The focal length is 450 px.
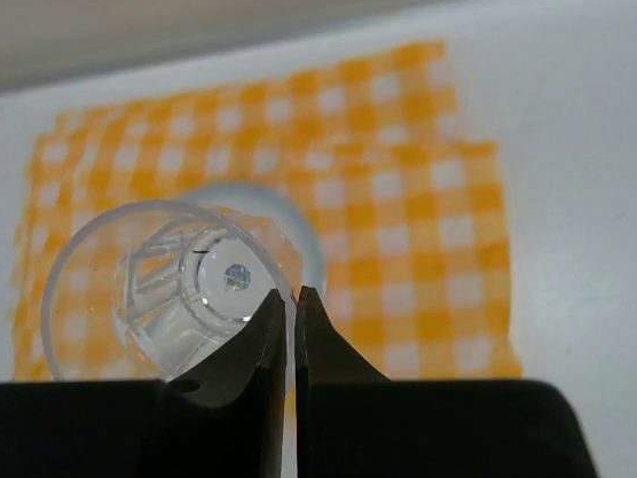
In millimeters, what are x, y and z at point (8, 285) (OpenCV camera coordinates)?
(-327, 50, 468)

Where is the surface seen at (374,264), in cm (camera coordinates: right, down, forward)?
(4.6, 2.1, 38.2)

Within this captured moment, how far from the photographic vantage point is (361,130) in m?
0.418

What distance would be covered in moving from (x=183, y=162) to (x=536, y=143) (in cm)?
32.6

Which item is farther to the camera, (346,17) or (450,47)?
(346,17)

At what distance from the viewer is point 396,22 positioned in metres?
0.450

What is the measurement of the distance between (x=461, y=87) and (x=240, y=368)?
39.6 cm

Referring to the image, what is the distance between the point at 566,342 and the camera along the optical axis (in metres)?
0.344

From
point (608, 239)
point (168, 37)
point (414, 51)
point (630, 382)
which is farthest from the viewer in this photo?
point (168, 37)

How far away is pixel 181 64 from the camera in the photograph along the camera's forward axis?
0.494 m

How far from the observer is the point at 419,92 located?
40.6 centimetres

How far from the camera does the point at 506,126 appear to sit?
1.301 ft

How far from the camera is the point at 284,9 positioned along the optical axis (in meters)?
0.460

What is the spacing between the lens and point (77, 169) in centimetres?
47.5

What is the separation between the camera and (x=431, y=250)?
0.371 m

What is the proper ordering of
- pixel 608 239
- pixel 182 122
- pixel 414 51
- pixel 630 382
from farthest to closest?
pixel 182 122 > pixel 414 51 > pixel 608 239 > pixel 630 382

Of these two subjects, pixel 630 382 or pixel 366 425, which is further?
pixel 630 382

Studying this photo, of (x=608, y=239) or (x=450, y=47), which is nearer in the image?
(x=608, y=239)

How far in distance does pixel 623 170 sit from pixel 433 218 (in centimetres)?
15.7

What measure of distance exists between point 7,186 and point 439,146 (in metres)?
0.472

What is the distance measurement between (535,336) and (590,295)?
5.3 cm

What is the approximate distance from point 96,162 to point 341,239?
0.908 feet

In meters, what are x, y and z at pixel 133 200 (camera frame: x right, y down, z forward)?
(-0.185, -0.039, 0.447)
